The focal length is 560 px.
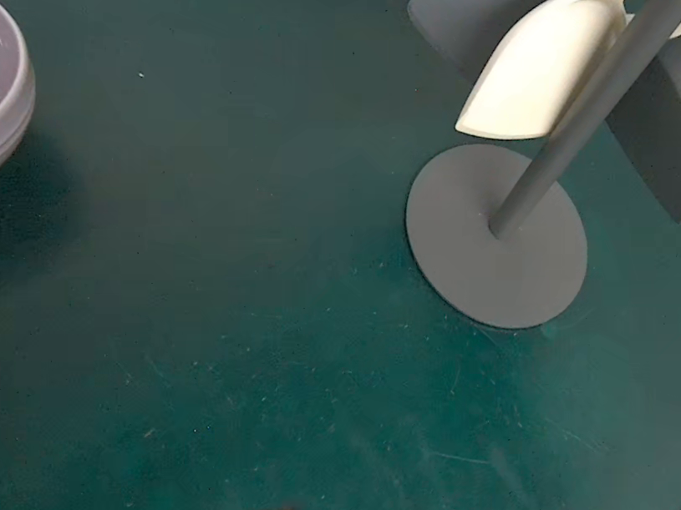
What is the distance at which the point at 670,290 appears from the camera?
15.15 inches

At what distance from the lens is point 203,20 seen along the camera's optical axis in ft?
1.41

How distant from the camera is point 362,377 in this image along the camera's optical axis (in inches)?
13.10

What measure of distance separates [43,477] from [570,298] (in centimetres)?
30.1

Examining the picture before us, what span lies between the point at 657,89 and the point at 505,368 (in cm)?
18.3

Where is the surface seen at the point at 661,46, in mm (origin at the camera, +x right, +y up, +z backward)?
(143, 88, -223)

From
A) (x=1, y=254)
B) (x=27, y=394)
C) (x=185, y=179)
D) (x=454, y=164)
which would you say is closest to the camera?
(x=27, y=394)

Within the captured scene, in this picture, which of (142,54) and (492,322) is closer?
(492,322)

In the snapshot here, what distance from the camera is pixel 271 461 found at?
31.0 centimetres

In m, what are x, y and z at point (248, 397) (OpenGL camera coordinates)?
(-0.043, -0.070, -0.323)

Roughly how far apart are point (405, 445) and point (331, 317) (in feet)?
0.27

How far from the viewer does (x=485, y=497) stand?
0.31 meters

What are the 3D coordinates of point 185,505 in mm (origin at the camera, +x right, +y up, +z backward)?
(-67, -110, -299)

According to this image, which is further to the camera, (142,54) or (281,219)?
(142,54)

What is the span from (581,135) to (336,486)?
21.6 centimetres

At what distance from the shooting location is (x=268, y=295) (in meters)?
0.35

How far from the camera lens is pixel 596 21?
23.3 centimetres

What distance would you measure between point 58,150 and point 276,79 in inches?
5.29

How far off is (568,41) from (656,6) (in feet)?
0.14

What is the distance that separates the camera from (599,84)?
249 millimetres

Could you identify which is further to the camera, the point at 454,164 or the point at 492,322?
the point at 454,164

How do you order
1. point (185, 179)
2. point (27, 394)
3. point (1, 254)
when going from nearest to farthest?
point (27, 394), point (1, 254), point (185, 179)

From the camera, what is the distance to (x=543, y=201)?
0.40 m
